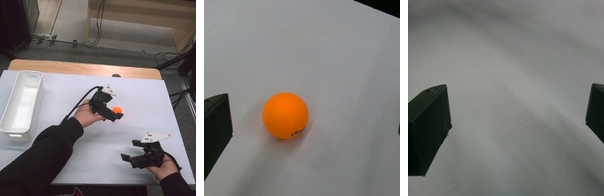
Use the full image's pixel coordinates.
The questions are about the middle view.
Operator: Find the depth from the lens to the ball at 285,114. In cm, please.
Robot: roughly 13.9 cm
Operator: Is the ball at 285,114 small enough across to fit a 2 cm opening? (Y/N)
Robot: N
